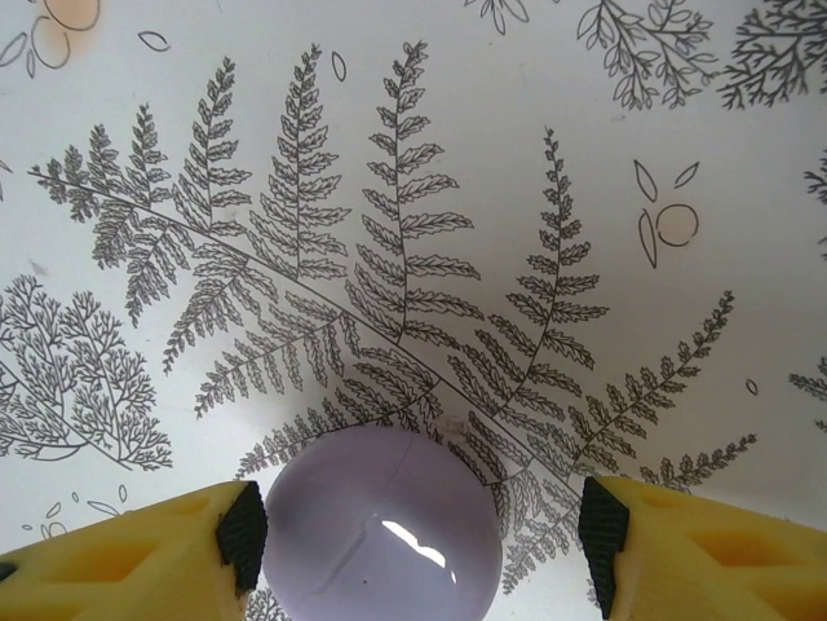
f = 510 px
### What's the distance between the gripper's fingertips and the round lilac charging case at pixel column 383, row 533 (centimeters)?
0.9 cm

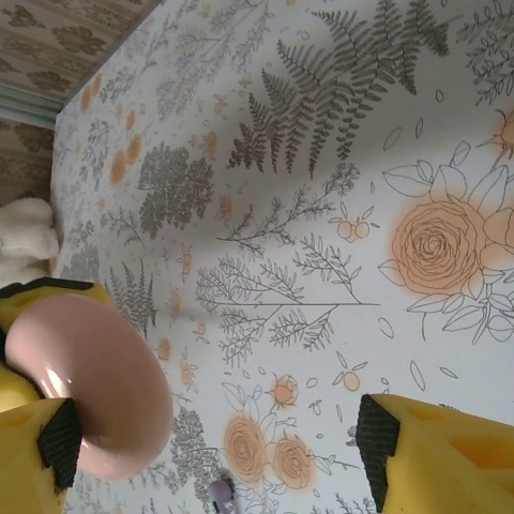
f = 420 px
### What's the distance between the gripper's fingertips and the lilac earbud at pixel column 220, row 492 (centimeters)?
21.0 cm

